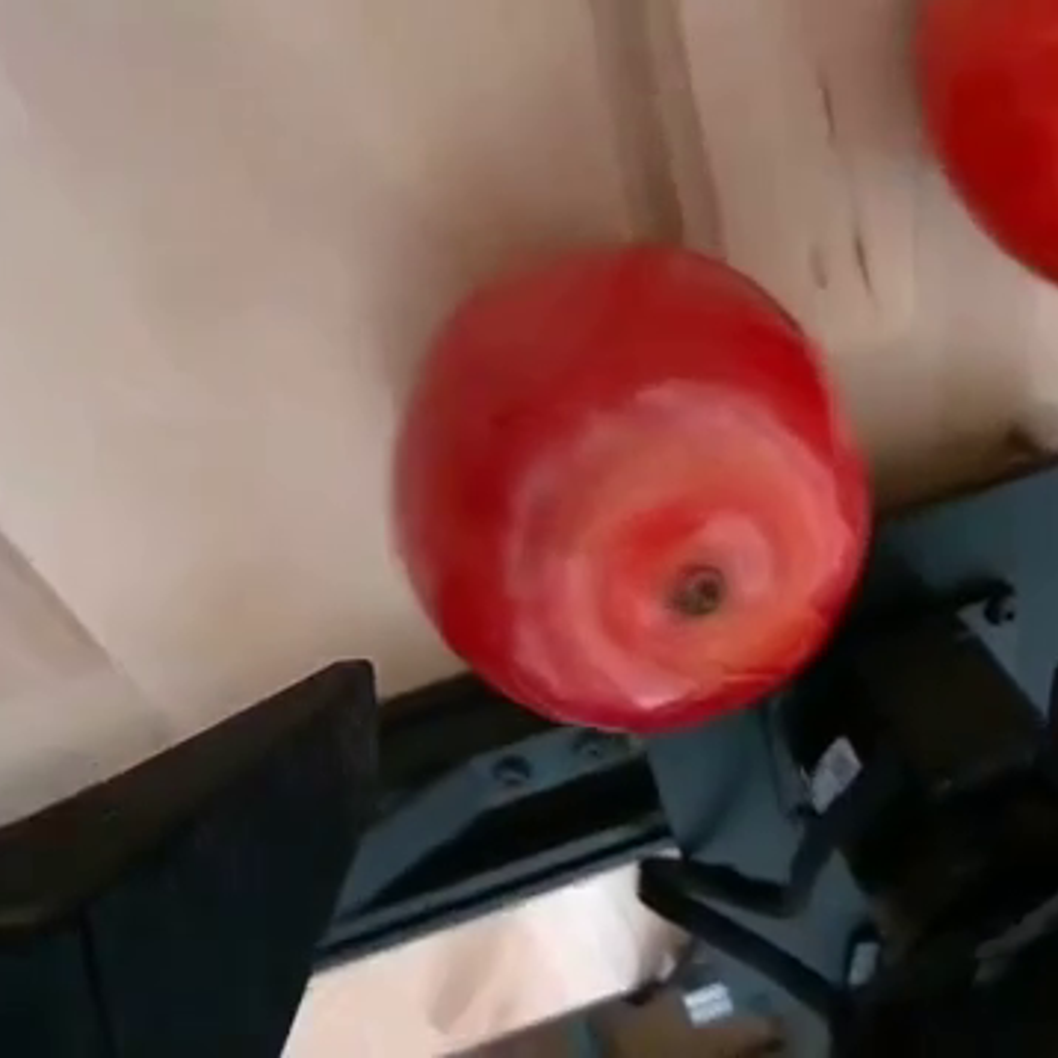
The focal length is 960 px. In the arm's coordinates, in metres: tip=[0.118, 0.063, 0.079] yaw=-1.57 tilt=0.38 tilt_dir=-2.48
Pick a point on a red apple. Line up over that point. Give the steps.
Red apple: pixel (630, 480)
Spot straight below the gripper: (677, 575)
Offset right in the image: about -0.006 m
Offset up in the image: about 0.012 m
Image right, in the arm's axes = (cos(yaw), sin(yaw)) = (cos(-1.57), sin(-1.57)) = (0.001, -1.000)
Image up, in the arm's axes = (-sin(yaw), cos(yaw)) = (1.000, 0.001)
Move = offset right * image right + offset up * image up = -0.006 * (0.001, -1.000) + 0.012 * (1.000, 0.001) = (0.012, 0.006) m
Goal = tip + move = (0.118, 0.063) + (0.012, 0.006) = (0.130, 0.069) m
Distance to move = sqrt(0.012^2 + 0.006^2) = 0.013 m
Lined up before moving (within 0.02 m)? 0.013 < 0.02, so yes
